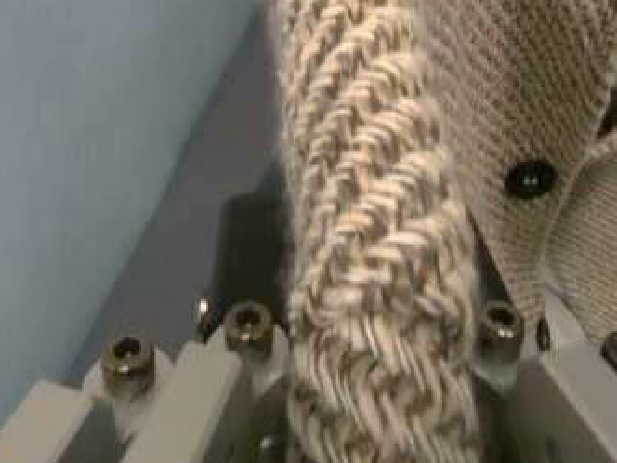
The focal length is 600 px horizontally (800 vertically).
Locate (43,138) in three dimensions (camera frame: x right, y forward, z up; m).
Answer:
(-0.265, 0.581, 0.070)

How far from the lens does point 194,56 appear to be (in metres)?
0.757

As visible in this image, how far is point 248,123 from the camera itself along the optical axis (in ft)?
2.606

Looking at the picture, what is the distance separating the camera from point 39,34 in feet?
1.807

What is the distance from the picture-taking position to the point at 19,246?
0.582 meters

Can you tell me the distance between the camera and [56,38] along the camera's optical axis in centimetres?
56.8

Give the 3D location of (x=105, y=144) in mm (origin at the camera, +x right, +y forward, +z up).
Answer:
(-229, 658, 74)

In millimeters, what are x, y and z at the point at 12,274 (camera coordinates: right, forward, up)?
(-297, 583, -32)

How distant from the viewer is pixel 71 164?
2.035 ft

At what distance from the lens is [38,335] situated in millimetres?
636

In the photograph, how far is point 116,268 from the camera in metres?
0.725

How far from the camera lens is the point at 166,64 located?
0.714 metres
